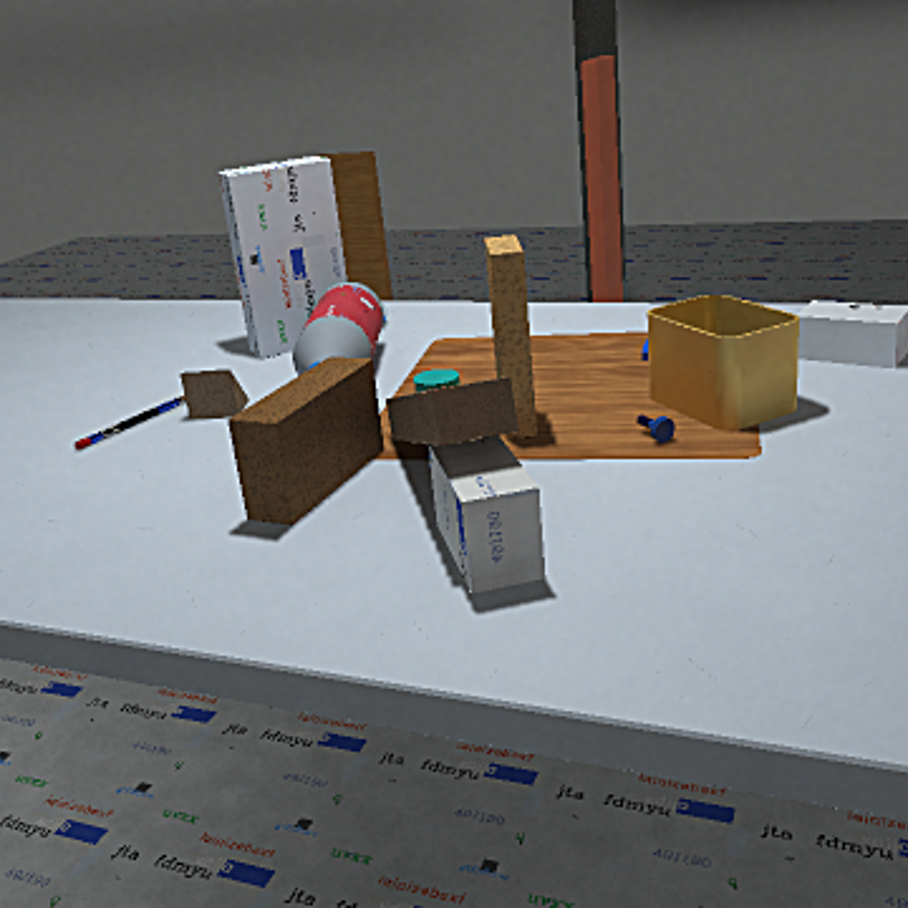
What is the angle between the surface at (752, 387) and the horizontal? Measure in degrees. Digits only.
90
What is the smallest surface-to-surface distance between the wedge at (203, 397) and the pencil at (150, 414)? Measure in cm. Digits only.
1.7
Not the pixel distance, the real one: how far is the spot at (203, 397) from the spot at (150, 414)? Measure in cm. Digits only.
5.8
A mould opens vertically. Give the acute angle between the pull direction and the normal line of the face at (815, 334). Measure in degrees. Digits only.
90
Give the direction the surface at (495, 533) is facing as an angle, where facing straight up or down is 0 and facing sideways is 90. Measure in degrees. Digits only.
90
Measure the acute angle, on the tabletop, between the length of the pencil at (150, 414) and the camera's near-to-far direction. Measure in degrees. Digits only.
37
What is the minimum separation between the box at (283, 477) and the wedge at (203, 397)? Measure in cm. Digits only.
13.9
